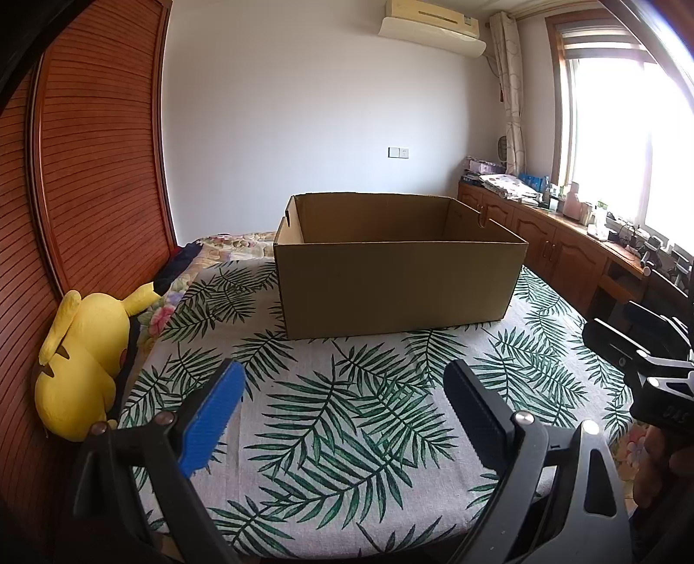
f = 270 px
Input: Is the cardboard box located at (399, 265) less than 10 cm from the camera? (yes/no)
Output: no
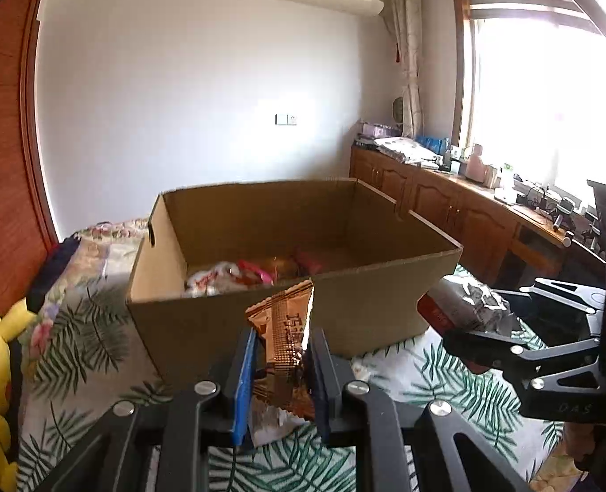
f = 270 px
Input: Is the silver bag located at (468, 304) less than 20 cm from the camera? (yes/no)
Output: yes
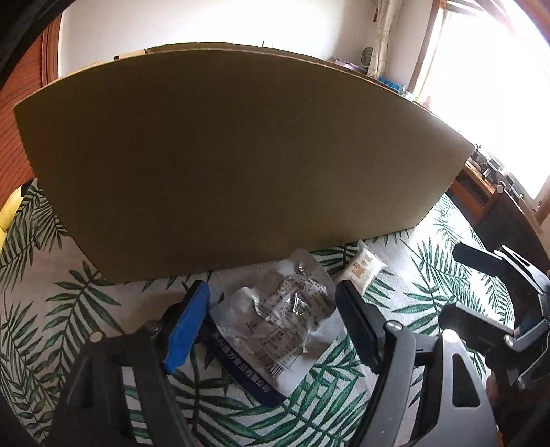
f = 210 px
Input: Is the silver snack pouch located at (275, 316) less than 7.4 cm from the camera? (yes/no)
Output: no
